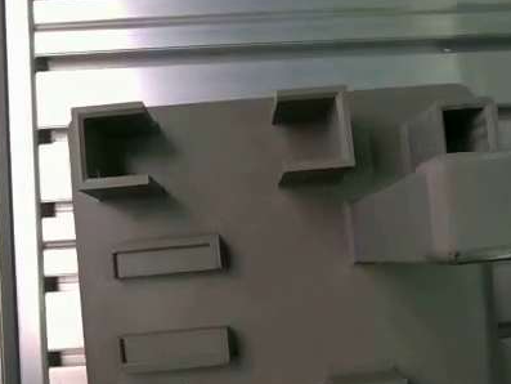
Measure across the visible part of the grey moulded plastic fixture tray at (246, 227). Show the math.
True span ≈ 21.6 cm
Opposite edges: (81, 297), (489, 283)
Span in pixels = sqrt((489 - 81)^2 + (297 - 283)^2) = 408 px
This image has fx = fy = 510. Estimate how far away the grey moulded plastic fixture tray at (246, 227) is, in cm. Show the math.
Distance = focal length * true span / span in pixels = 510 * 21.6 / 408 = 27.0 cm
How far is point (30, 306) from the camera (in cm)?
27.1
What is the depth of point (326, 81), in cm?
27.7
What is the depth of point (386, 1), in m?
0.280
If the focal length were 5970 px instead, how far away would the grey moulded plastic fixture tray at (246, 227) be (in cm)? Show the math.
Distance = focal length * true span / span in pixels = 5970 * 21.6 / 408 = 316.1 cm
